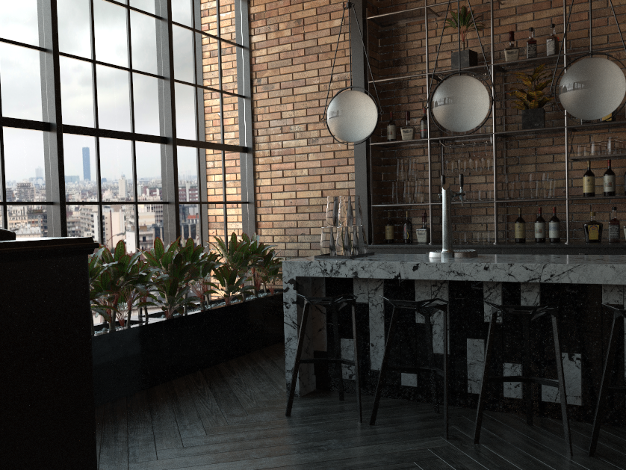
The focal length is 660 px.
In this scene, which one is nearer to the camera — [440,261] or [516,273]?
[516,273]

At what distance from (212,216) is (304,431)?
303 centimetres

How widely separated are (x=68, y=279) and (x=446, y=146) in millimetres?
4386

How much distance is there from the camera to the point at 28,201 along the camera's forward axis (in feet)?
14.6

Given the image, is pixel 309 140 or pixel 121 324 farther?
pixel 309 140

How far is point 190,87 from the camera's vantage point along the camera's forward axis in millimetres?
5985

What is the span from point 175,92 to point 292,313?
254cm

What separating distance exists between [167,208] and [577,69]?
3.44 m

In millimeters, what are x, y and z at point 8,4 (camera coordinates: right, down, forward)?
(-2024, -1530, 4340)

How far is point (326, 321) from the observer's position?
14.6 feet

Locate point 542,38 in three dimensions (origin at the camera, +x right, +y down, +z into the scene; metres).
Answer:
(1.96, -1.68, 5.76)

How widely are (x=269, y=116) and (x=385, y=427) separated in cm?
379

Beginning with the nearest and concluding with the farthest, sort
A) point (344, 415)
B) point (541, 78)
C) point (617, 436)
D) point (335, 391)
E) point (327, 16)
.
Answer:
point (617, 436)
point (344, 415)
point (335, 391)
point (541, 78)
point (327, 16)

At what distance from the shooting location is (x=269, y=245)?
250 inches

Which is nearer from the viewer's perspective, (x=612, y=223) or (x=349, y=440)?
(x=349, y=440)

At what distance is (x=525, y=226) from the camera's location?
5702 millimetres

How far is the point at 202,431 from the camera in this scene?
3.69 m

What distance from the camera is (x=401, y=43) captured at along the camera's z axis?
636 centimetres

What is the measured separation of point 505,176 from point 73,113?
11.5 feet

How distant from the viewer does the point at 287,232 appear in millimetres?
6593

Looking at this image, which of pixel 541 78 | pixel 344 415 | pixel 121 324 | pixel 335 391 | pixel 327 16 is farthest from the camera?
pixel 327 16

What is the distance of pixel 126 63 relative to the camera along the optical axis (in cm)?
529

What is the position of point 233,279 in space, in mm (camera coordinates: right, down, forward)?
(-681, 377, 5642)
